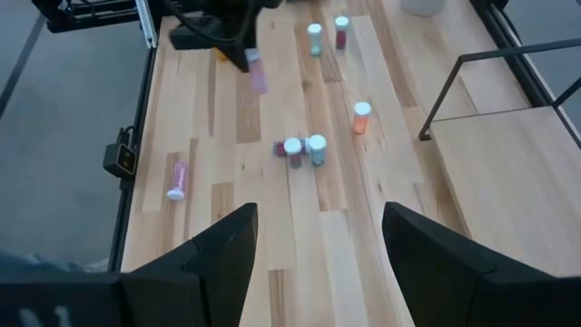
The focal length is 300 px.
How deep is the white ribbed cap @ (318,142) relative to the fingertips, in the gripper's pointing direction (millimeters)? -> 345 mm.
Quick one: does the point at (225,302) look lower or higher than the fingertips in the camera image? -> Lower.
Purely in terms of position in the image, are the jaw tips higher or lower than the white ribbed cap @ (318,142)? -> Lower.
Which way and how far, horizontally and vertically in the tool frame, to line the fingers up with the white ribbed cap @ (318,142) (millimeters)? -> Right 28 mm, down 71 mm.
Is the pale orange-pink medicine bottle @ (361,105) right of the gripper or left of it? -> Right.
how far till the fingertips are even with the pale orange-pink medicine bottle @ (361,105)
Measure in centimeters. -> 38.9 cm.
